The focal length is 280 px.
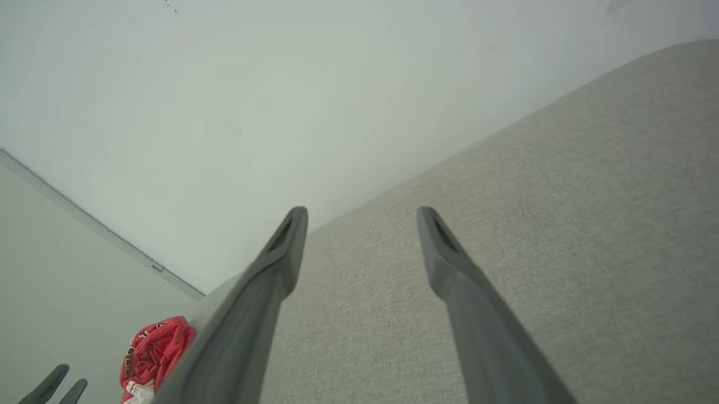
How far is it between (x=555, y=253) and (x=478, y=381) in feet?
0.644

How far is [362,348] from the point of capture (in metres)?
0.256

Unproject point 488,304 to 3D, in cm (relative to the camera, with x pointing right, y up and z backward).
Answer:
(3.2, -2.6, -6.6)

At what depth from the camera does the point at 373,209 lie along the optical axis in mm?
462

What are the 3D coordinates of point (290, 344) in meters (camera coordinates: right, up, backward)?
(-0.081, -0.174, -0.323)

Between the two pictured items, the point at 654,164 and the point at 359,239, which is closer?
the point at 654,164

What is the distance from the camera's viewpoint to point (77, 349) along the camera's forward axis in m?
0.707

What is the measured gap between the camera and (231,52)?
22.06 inches

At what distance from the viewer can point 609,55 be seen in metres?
0.475

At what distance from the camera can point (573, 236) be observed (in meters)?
0.211

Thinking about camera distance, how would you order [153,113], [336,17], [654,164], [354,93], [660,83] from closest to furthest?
1. [654,164]
2. [660,83]
3. [336,17]
4. [354,93]
5. [153,113]

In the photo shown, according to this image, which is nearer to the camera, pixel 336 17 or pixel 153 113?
pixel 336 17

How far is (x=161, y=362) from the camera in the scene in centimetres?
47.5

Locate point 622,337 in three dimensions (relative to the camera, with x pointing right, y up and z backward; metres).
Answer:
(0.155, -0.081, -0.151)

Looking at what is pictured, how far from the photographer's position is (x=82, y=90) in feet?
2.123

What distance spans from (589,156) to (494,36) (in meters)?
0.340

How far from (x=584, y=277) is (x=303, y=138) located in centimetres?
57.1

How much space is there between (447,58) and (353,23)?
190mm

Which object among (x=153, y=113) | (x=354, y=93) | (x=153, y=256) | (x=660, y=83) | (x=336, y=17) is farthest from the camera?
(x=153, y=256)

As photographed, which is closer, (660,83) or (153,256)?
(660,83)

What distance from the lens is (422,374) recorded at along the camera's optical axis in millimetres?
206

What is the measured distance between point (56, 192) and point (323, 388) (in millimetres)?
1120

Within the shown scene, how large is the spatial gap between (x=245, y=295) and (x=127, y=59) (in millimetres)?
792
